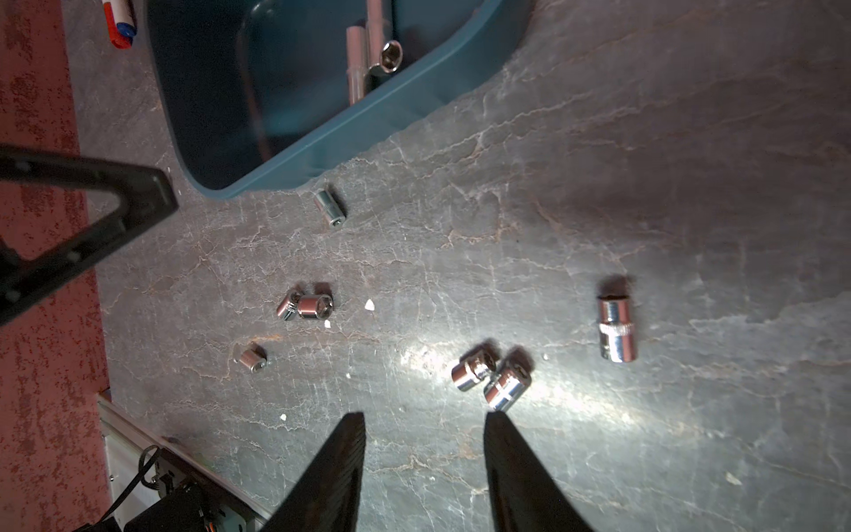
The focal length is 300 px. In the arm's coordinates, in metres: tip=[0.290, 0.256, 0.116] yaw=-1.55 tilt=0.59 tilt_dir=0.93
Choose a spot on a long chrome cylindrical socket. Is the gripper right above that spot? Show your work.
Long chrome cylindrical socket: pixel (616, 326)
Where the gripper would land: (499, 329)
Gap right in the image ≈ 0.060 m
Gap up in the image ≈ 0.015 m
Image right, in the arm's axes = (cos(yaw), sin(yaw)) = (cos(-1.55), sin(-1.55)) = (0.021, -1.000)
Image up, in the arm's axes = (-sin(yaw), cos(yaw)) = (1.000, 0.021)
Move = gap right × image right + gap up × image up = 0.060 × (0.021, -1.000) + 0.015 × (1.000, 0.021) = (0.016, -0.060) m
New position = tip + move = (0.290, 0.256) + (0.016, -0.060) = (0.306, 0.196) m
Distance to move = √(0.016² + (-0.060)²) = 0.062 m
Lined up (within 0.02 m)? 0.062 ≥ 0.02, so no
